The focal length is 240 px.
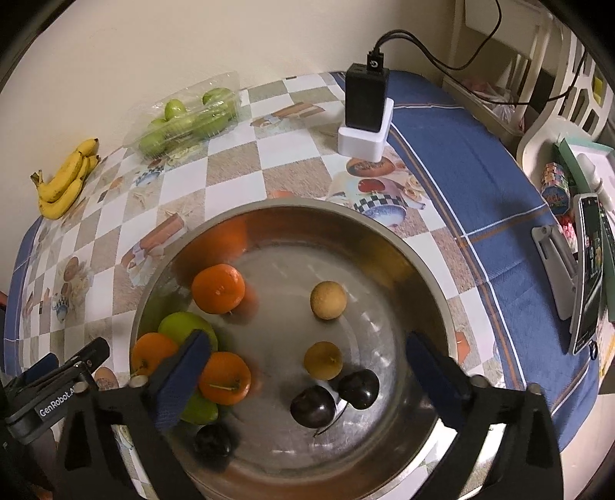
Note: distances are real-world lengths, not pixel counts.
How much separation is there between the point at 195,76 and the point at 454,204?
0.46m

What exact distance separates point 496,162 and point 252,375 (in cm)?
37.5

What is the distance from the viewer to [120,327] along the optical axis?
18.1 centimetres

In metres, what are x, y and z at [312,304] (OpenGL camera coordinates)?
(0.004, -0.027, -0.158)

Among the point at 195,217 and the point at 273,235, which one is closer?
the point at 273,235

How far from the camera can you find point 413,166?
22.2 centimetres

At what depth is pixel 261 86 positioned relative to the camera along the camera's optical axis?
335 millimetres

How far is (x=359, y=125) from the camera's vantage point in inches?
8.05

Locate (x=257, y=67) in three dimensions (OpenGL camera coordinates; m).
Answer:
(-0.089, 0.356, -0.309)

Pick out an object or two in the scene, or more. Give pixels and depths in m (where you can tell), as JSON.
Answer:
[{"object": "green apple", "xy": [180, 327], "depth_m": 0.145}, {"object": "stand", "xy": [556, 277]}, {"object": "steel bowl", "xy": [384, 246], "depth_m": 0.157}, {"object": "white block", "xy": [360, 144], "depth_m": 0.215}]

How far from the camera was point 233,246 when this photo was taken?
7.37 inches

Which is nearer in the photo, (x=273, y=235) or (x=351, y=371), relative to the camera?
(x=351, y=371)

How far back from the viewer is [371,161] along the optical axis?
230 mm

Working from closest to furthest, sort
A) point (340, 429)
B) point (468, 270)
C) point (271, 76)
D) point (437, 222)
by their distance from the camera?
point (340, 429), point (468, 270), point (437, 222), point (271, 76)

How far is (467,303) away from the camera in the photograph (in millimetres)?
158

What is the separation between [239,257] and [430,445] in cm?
19.9

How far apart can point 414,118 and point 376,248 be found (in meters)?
0.24

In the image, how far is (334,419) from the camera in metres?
0.14
